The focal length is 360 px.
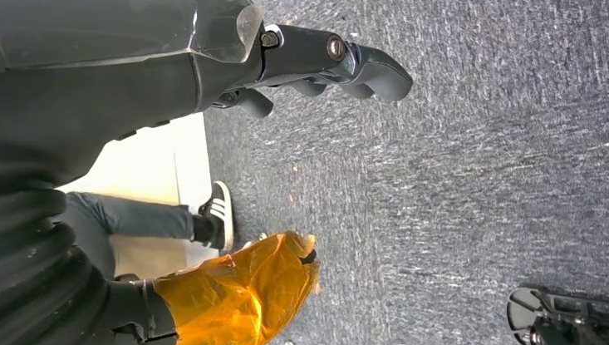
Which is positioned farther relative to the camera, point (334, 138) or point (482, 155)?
point (334, 138)

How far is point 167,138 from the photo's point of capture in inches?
48.60

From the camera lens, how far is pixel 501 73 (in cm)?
50.5

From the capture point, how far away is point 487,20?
0.515m

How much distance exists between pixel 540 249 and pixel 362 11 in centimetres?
50.7

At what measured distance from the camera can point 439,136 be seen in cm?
58.6

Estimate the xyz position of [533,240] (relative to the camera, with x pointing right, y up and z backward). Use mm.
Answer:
(316, -94, -485)

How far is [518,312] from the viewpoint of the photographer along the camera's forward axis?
494 millimetres

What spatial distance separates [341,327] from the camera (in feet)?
2.624

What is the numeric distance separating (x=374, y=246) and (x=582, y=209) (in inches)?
14.08

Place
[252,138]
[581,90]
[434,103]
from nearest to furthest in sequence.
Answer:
[581,90] → [434,103] → [252,138]

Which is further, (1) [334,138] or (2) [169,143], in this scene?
(2) [169,143]

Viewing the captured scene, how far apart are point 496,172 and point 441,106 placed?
0.443 ft

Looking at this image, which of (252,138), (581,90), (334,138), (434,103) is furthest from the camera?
(252,138)

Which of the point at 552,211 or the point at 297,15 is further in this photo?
the point at 297,15

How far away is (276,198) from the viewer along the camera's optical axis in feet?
3.145

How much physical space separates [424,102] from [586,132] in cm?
23.2

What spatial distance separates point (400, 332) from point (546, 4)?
0.578 metres

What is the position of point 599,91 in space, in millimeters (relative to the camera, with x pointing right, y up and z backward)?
(351, 97, -420)

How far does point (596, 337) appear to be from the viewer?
1.285 ft

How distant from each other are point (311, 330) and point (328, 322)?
0.248 ft

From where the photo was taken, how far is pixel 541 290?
474mm

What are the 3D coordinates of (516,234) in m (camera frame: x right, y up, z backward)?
(0.302, -0.088, -0.502)
